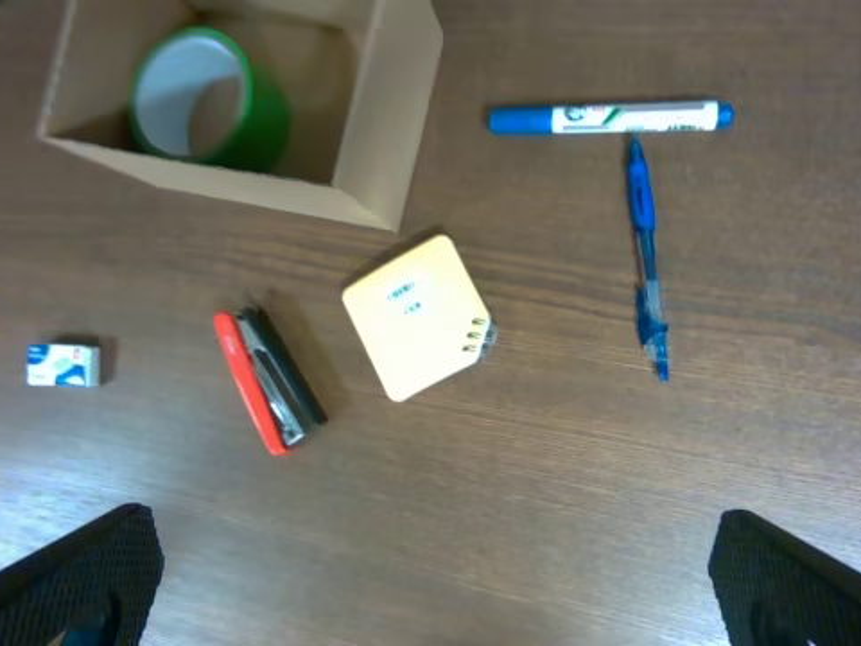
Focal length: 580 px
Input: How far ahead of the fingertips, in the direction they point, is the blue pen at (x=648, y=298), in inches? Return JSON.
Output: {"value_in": 9.6}
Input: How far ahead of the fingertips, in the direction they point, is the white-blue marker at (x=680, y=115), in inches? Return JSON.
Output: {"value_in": 11.1}
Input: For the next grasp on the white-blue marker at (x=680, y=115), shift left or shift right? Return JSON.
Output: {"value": "right"}
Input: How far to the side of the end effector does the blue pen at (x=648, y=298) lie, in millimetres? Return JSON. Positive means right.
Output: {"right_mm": 121}
